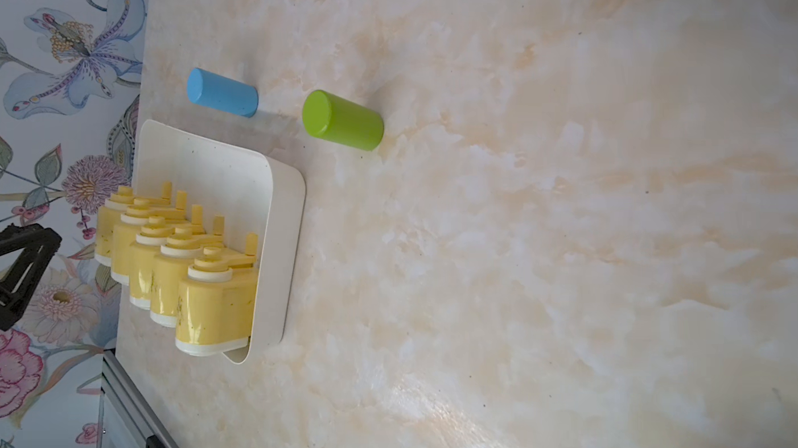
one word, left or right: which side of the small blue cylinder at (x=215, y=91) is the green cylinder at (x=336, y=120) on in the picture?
right
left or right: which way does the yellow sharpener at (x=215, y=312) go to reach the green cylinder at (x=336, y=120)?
right
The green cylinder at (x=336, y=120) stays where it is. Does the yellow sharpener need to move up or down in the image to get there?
up
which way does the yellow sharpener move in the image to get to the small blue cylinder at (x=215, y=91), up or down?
up
